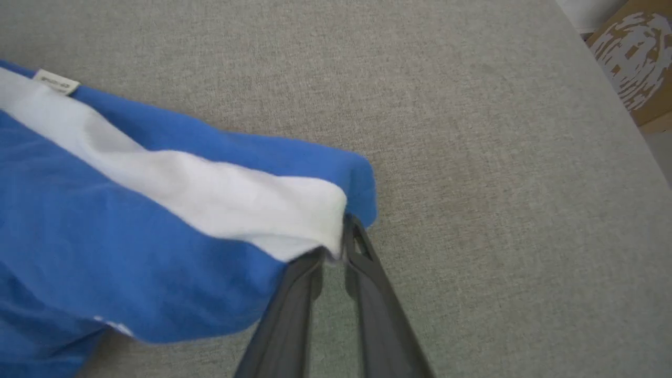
Prompt: How far away does the spot at pixel (174, 137) sit from the point where this was shot, in meters?
Response: 0.135 m.

Prompt: Could you tell me how far apart the spot at pixel (61, 51) and the spot at pixel (533, 114) really are, in meters?
Response: 0.322 m.

Prompt: I need to know if the spot at pixel (151, 146) is closer than 0.07 m to the camera. (Y/N)
Response: N.

